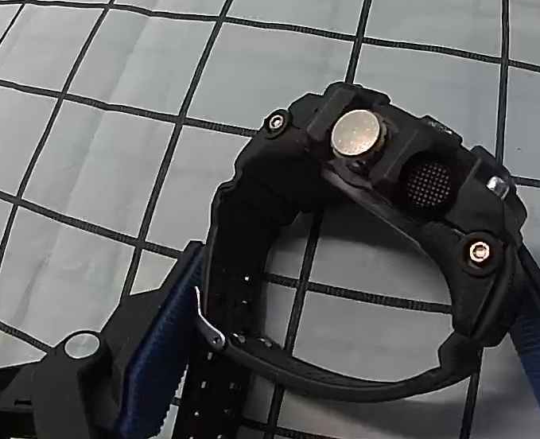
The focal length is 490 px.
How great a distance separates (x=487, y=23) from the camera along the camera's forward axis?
0.138 metres

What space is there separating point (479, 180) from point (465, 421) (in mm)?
66

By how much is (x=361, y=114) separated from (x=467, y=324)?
0.043 metres

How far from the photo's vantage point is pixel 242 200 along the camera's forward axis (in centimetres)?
11.5

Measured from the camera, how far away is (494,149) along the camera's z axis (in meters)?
0.127

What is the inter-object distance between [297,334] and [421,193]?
0.055 metres

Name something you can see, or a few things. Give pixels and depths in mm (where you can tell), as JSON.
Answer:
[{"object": "black wristwatch", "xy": [372, 222]}, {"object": "white grid cloth", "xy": [118, 71], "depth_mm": 155}]

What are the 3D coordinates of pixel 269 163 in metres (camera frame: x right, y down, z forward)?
(0.000, -0.012, 0.107)

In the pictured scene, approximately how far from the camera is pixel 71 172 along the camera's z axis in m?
0.146

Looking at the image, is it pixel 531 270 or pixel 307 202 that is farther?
pixel 307 202

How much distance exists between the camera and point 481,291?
80 millimetres

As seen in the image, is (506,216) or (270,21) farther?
(270,21)

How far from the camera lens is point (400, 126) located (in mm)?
85

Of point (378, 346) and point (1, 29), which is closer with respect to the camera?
point (378, 346)

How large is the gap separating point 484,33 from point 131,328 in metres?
0.133

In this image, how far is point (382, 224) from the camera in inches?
4.97

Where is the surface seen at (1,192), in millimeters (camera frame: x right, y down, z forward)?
(-91, -5, 148)

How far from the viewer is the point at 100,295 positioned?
0.133 m
